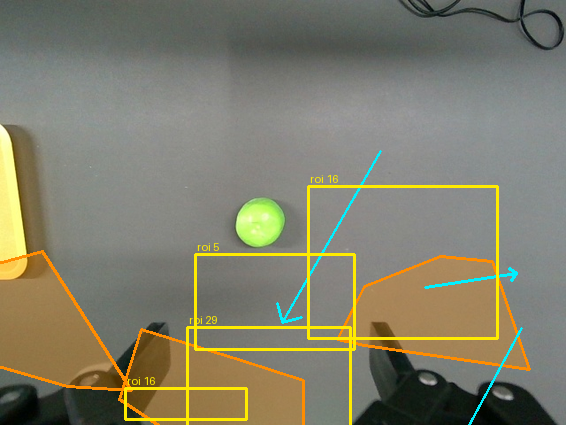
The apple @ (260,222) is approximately 7.9 cm in width.
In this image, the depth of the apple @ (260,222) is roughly 51.4 cm.
